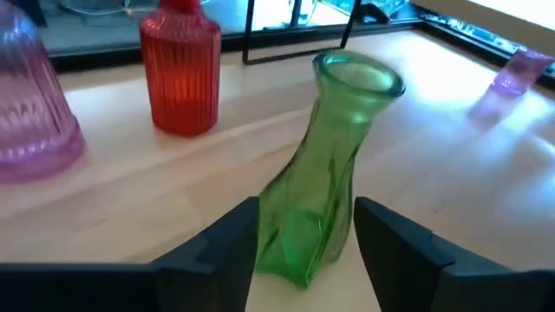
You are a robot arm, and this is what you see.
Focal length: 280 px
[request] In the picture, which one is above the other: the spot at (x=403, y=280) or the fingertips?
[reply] In the picture, the fingertips are above the spot at (x=403, y=280).
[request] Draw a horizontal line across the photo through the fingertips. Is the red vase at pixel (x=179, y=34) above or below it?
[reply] The red vase at pixel (x=179, y=34) appears above the fingertips in the photo.
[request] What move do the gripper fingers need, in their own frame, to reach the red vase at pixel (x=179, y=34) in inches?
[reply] Looks like 3.1 inches to the left, 2.8 inches up and 4.4 inches forward.
